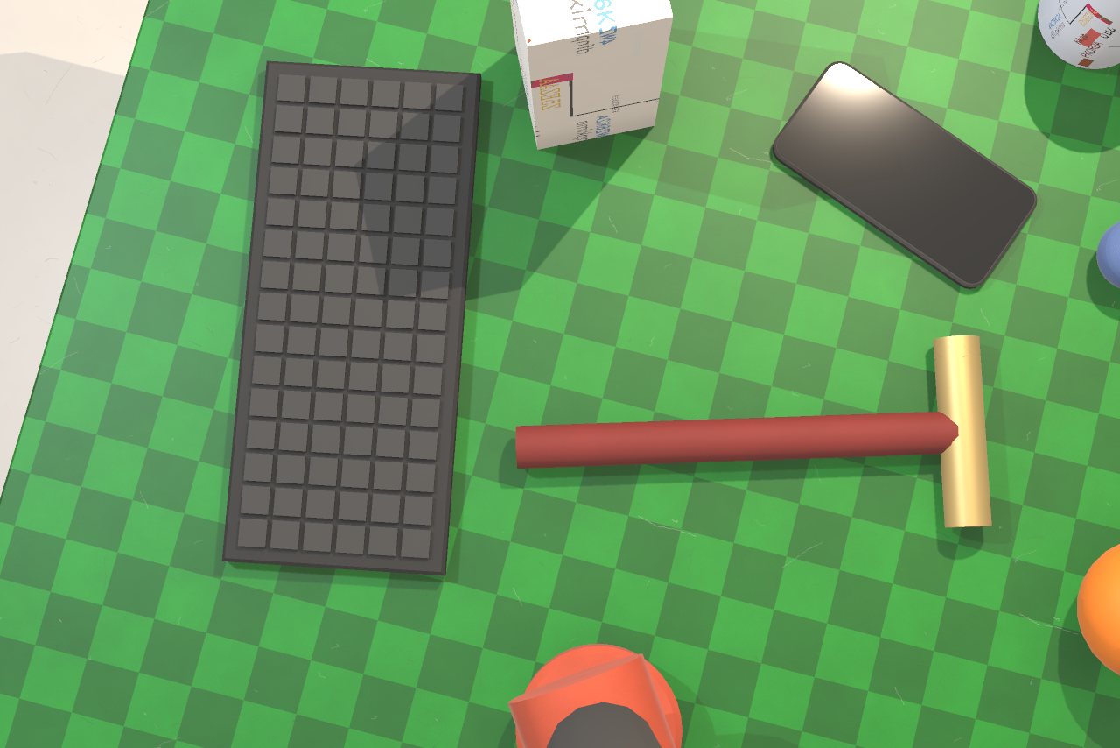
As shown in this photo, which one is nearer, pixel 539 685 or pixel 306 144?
pixel 539 685

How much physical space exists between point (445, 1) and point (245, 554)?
35.6 centimetres

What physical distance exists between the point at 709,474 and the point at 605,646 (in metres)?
0.121

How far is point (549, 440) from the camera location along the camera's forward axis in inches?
35.33

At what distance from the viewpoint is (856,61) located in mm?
948

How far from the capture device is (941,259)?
3.034 ft

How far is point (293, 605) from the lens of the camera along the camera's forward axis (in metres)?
0.913

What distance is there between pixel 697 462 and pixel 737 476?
1.15 inches

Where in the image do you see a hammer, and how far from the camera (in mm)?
[805, 437], 896 mm

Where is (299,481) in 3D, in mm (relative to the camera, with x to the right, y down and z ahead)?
(-152, 62, 905)

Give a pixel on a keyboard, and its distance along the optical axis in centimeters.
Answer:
(353, 319), 91.9 centimeters

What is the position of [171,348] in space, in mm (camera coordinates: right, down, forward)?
(-233, -15, 933)

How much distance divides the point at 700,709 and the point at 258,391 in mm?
317

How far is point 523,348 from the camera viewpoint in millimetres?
930

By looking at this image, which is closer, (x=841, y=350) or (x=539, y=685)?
(x=539, y=685)

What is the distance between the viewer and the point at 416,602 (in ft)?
2.994

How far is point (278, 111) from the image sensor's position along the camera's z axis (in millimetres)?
932

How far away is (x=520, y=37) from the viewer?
32.74 inches
